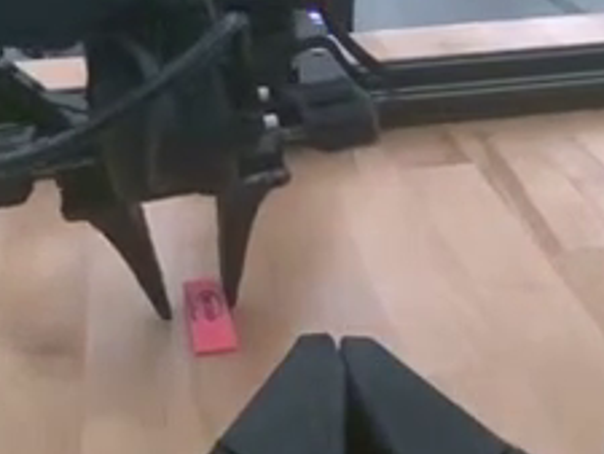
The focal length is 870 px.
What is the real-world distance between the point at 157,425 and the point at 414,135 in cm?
30.3

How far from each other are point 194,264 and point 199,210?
0.056m

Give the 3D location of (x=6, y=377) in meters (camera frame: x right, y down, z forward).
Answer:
(-0.131, 0.067, 0.378)

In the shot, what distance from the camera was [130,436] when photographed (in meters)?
0.348

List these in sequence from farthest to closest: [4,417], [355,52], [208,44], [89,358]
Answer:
[355,52]
[89,358]
[4,417]
[208,44]

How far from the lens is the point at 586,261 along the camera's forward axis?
1.496 ft

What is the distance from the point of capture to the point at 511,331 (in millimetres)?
406

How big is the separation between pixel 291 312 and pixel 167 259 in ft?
0.273

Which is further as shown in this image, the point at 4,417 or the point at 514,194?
the point at 514,194

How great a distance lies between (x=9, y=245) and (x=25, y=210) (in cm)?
3.8

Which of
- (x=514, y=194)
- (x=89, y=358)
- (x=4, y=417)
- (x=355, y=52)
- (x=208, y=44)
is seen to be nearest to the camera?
(x=208, y=44)

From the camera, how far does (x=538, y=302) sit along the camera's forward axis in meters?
0.426

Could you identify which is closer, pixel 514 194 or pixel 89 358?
pixel 89 358

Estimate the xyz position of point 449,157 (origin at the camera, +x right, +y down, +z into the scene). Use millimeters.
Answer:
(92, -44, 559)

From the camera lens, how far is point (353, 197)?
515 mm

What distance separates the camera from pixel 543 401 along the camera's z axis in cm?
36.7

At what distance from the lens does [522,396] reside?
368 millimetres

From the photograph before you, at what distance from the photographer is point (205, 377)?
0.380 metres

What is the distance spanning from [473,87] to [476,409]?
0.308 meters

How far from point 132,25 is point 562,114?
15.28 inches

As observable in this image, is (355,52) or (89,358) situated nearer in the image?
(89,358)

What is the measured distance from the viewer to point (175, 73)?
1.026 ft

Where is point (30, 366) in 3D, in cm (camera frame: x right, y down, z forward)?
(-12.2, 6.3, 38.6)
